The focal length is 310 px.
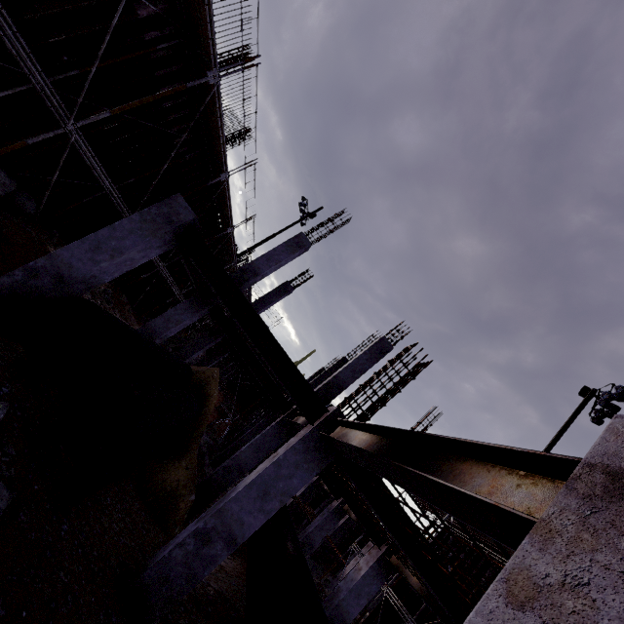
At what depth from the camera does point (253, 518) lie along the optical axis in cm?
475

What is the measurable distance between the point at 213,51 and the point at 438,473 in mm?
10597

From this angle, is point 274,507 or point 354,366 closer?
point 274,507

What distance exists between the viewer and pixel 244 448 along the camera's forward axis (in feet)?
31.6

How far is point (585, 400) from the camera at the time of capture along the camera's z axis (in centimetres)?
1753

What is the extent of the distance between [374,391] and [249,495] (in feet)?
8.78

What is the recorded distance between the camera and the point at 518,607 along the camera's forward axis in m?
0.93

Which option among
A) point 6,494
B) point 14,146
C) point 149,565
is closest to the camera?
point 6,494

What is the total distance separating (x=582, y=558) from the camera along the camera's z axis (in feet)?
3.04

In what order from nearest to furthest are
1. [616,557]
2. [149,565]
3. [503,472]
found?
[616,557], [503,472], [149,565]

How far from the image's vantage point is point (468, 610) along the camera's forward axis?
4.94 meters

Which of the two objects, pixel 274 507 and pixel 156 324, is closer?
pixel 274 507

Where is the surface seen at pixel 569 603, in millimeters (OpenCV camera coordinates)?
(705, 796, 854)

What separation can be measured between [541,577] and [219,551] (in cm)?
493

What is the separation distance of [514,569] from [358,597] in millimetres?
10870

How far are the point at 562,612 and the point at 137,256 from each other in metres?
6.63

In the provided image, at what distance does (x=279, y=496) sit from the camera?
16.1 feet

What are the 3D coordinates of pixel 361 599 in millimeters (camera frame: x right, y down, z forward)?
(1419, 8276, 8992)

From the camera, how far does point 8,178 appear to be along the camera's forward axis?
820 cm

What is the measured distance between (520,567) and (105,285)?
718 inches

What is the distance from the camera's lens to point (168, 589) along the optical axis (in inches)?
170

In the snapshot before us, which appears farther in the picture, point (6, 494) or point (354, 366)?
point (354, 366)

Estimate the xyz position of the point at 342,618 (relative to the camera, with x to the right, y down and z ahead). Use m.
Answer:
(0.86, 8.63, 8.78)
